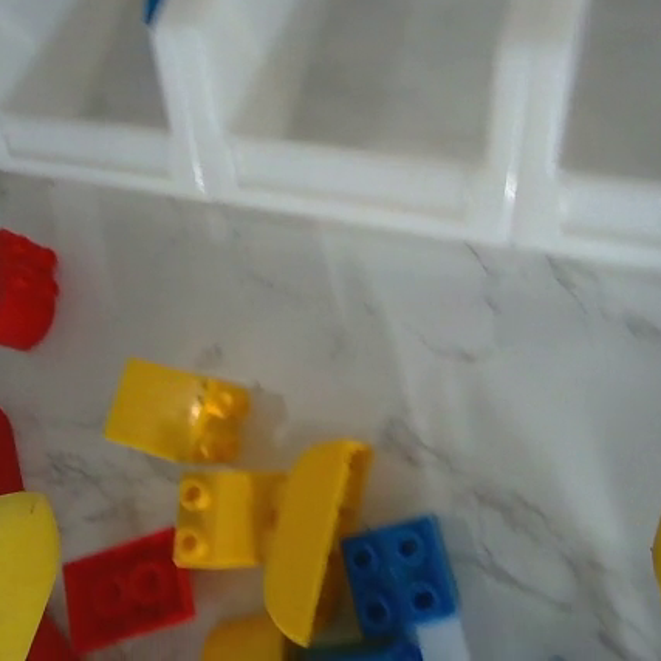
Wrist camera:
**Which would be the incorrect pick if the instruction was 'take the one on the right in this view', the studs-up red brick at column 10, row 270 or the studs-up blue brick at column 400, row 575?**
The studs-up red brick

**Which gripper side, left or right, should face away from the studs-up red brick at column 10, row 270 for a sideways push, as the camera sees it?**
Right

